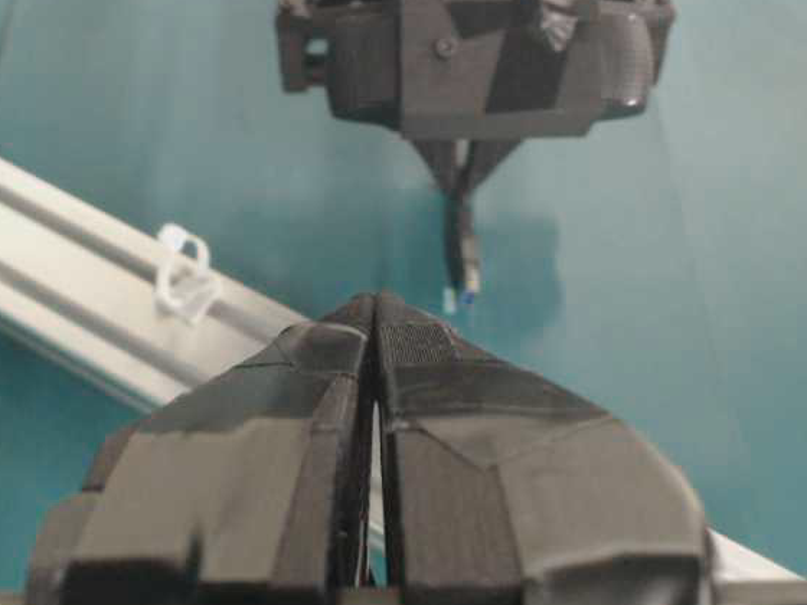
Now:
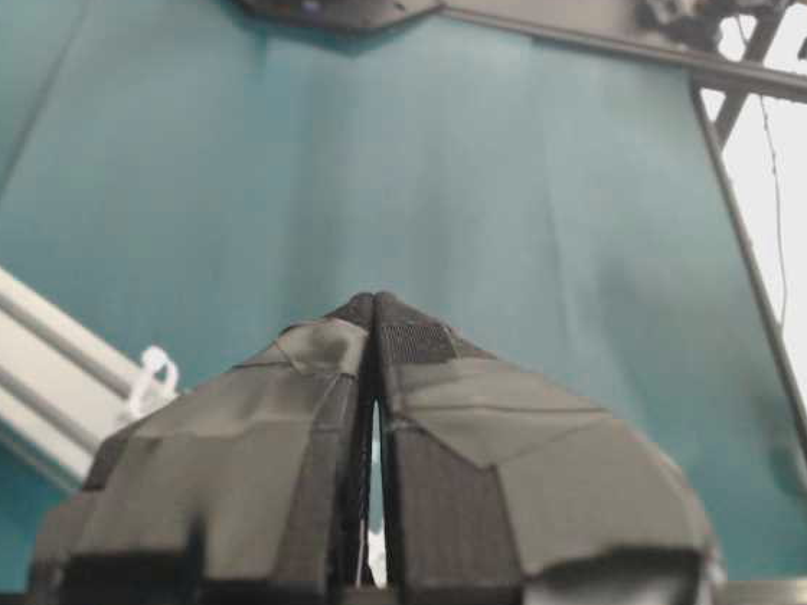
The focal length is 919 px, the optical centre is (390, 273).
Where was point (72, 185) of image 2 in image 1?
[67, 52]
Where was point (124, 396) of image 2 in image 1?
[151, 280]
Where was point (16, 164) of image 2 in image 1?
[3, 41]
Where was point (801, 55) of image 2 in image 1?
out of view
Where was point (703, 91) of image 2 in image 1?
out of view
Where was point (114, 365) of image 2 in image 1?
[138, 248]
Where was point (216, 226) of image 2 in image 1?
[232, 71]
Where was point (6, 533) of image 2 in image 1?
[53, 445]
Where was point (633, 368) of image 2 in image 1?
[735, 154]
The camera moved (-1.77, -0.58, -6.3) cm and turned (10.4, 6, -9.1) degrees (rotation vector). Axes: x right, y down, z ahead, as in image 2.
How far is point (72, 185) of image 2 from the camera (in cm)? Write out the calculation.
In image 1: (67, 52)
Lens distortion: small
Corrected for the turn = (67, 52) rotated by (-10.4, -6, 9.1) degrees = (-6, 161)
Shift in x = -6 - 72 = -78 px
Pixels from centre = -6 - 390 = -396 px
Depth = (focal length × move right - pixels from centre × move ahead) / shift = (919 × (-1.77) - (-396) × (-6.3)) / (-78) = (-1626.63 - 2494.8) / (-78) = -4121.43 / (-78) = 52.8 cm
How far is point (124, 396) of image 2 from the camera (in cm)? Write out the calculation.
In image 1: (151, 280)
Lens distortion: small
Corrected for the turn = (151, 280) rotated by (-10.4, -6, 9.1) degrees = (29, 403)
Shift in x = 29 - 124 = -95 px
Pixels from centre = 29 - 390 = -361 px
Depth = (focal length × move right - pixels from centre × move ahead) / shift = (919 × (-1.77) - (-361) × (-6.3)) / (-95) = (-1626.63 - 2274.3) / (-95) = -3900.93 / (-95) = 41.1 cm
